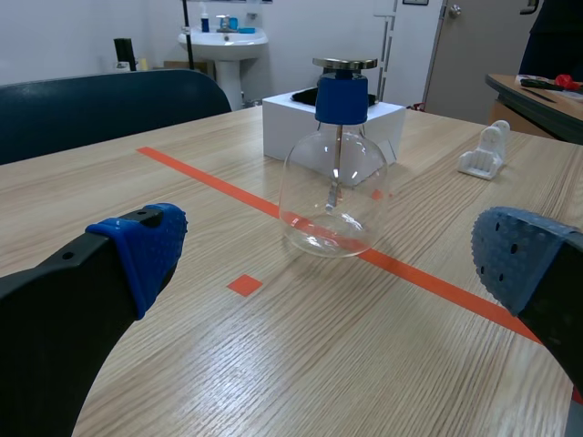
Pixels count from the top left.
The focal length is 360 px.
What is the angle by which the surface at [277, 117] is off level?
About 87 degrees.
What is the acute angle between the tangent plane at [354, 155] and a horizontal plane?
About 38 degrees.
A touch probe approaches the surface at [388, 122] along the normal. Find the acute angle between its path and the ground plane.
About 4 degrees.
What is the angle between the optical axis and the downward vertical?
About 59 degrees.
